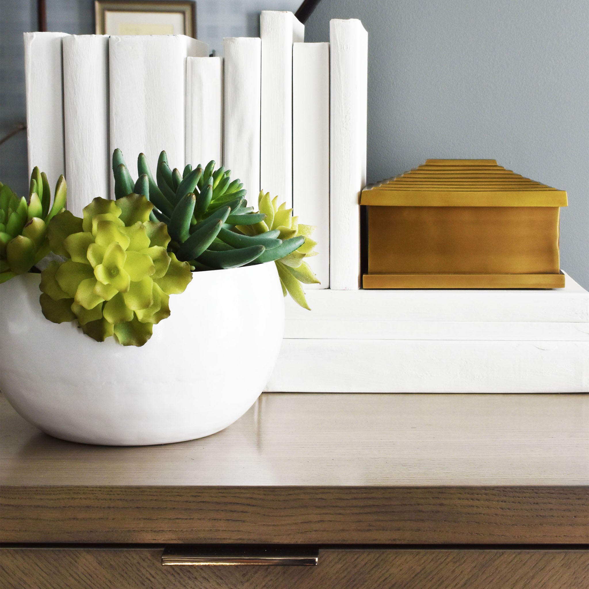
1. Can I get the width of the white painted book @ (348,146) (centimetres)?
2.9 centimetres
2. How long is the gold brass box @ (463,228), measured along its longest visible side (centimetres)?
16.7 centimetres
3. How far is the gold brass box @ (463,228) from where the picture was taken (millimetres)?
791 millimetres
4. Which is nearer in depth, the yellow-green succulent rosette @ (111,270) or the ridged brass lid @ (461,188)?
the yellow-green succulent rosette
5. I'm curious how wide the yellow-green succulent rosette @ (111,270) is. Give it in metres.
0.100 metres
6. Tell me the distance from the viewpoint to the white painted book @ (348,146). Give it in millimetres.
791 millimetres
